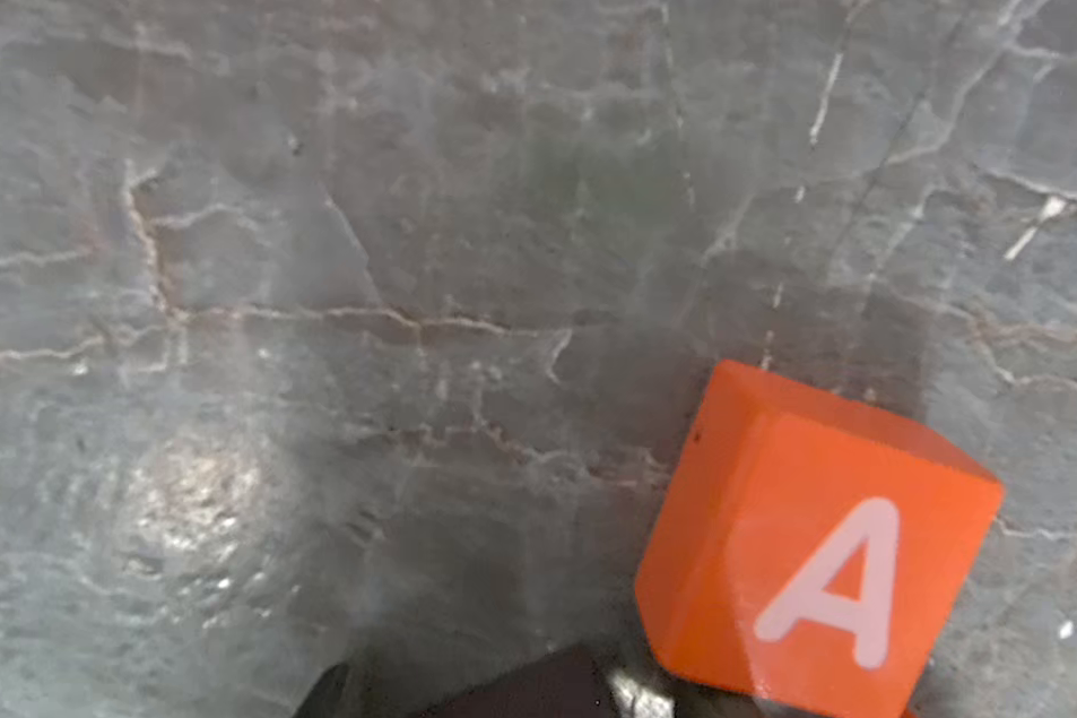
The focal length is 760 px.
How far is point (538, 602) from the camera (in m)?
0.094
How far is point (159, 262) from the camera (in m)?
0.081
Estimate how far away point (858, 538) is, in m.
0.078
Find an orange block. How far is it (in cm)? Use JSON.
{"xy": [824, 521], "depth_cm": 7.8}
